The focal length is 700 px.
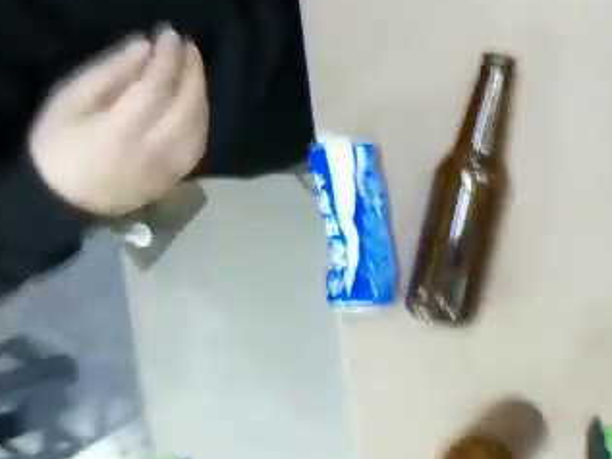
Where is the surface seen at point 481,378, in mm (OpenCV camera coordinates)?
(131, 111, 502)

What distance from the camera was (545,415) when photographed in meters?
0.48

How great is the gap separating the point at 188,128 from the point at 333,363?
1.18 m

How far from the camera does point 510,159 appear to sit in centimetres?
48.9

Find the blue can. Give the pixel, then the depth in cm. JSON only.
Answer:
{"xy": [354, 220], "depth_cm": 50.0}

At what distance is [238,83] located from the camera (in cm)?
60.1

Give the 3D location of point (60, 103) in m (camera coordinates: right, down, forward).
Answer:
(-0.146, -0.076, 0.397)

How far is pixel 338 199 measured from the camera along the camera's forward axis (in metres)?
0.50

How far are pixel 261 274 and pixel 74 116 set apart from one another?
124.5 centimetres

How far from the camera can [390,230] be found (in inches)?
20.61

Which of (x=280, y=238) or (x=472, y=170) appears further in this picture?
(x=280, y=238)

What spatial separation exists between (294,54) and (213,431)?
1.28 meters

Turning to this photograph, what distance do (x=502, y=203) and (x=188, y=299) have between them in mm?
1350

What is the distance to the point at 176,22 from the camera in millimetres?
536

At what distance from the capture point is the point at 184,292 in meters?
1.74

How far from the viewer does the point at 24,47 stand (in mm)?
455

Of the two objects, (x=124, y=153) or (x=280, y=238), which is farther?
(x=280, y=238)

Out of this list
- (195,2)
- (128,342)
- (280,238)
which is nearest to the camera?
(195,2)
